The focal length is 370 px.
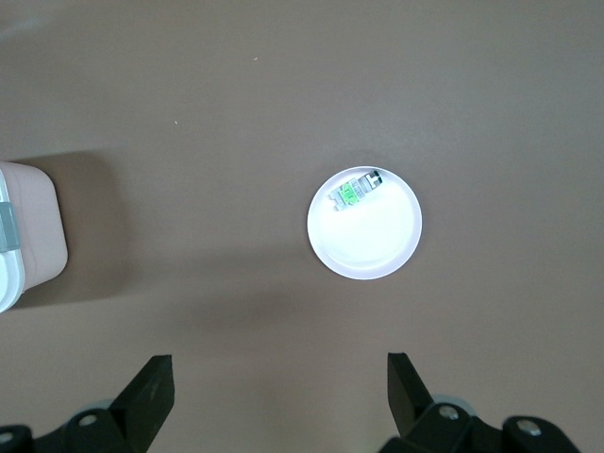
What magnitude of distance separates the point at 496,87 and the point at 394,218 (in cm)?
26.2

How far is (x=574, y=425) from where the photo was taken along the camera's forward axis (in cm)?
62.5

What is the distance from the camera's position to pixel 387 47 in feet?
1.894

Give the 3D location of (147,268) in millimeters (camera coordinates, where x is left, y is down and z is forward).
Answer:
(273, 71, 635)

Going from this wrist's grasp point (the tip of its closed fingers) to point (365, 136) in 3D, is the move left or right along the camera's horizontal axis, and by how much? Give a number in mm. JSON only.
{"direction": "right", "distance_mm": 111}

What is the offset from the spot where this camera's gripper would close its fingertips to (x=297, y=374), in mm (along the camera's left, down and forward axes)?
(1, 198, 477)

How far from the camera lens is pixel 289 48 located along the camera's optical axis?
1.919ft

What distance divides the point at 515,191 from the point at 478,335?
24.9cm

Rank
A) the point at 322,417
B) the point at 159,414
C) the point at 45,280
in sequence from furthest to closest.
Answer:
1. the point at 322,417
2. the point at 45,280
3. the point at 159,414

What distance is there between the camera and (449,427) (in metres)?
0.098

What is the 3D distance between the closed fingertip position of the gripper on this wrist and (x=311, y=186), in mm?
461

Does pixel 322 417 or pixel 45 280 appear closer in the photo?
pixel 45 280

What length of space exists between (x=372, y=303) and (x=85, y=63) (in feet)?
2.059

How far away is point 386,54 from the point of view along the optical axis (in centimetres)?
57.8

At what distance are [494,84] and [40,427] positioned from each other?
1001mm

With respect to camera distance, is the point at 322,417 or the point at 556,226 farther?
the point at 322,417

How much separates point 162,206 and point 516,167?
589mm

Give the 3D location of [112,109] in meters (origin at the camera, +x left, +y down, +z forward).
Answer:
(0.322, -0.200, 0.609)

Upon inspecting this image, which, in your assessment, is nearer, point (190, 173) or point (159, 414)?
point (159, 414)

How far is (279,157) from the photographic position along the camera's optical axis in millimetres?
604

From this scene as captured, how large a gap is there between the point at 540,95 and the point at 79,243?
0.806 m

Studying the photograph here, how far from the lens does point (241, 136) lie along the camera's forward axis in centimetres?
60.3

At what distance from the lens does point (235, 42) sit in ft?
1.930

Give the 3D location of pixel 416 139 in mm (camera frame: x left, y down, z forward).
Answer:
(-182, -144, 590)

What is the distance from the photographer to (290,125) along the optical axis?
0.598 metres

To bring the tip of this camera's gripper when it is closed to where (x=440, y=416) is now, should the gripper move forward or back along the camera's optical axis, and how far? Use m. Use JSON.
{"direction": "back", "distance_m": 0.061}

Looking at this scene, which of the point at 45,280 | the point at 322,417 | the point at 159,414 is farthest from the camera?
the point at 322,417
